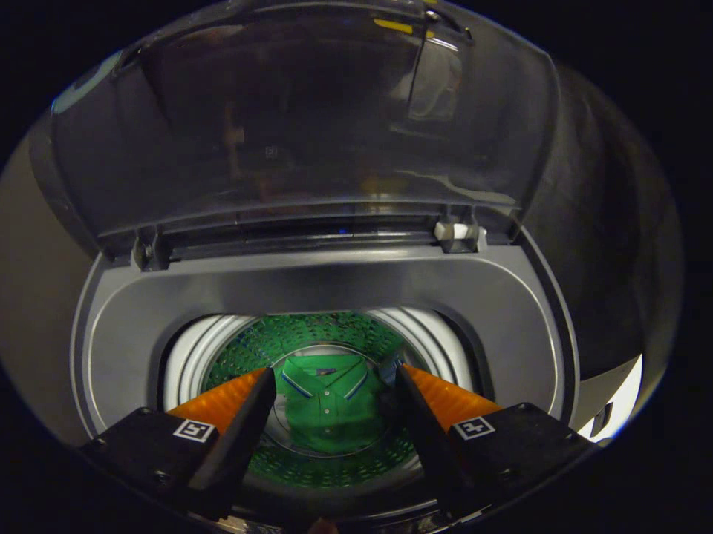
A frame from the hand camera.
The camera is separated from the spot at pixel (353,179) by 14.1 cm.
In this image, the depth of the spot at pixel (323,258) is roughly 14.7 cm.
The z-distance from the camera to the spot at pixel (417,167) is 13.9 cm.
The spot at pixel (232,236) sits 15.2 cm from the camera.
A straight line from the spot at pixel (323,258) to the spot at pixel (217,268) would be 6.8 cm long.
